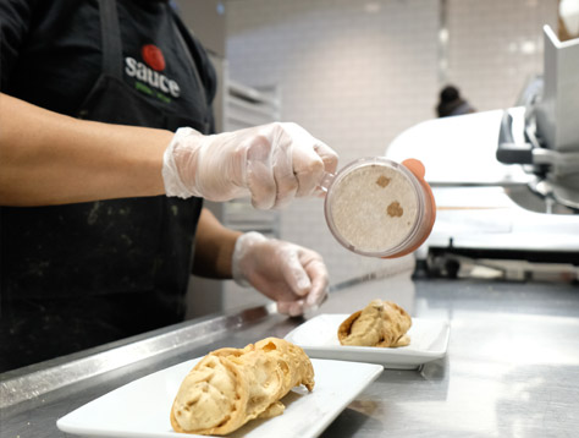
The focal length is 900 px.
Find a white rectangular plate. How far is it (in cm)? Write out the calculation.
Location: (387, 357)
Edges: (286, 338), (446, 346)
Size in the image = √((446 - 286)² + (346 - 338)²) = 160 px
Real size ≈ 15.7 cm
Depth = focal length × real size / size in the image = 900 × 15.7 / 160 = 88.3 cm
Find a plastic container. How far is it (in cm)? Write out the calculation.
Location: (380, 207)
Edges: (325, 198), (435, 214)
Size in the image = √((435 - 325)² + (214 - 198)²) = 111 px
Real size ≈ 10.4 cm
Depth = focal length × real size / size in the image = 900 × 10.4 / 111 = 84.3 cm
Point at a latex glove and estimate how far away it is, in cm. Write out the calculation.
Location: (247, 164)
Edges: (163, 167), (336, 163)
Size in the image = √((336 - 163)² + (167 - 163)²) = 173 px
Real size ≈ 16.4 cm
Depth = focal length × real size / size in the image = 900 × 16.4 / 173 = 85.3 cm
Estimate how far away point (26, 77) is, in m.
1.032
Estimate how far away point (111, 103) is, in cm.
109.0
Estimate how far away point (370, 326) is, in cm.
86.1
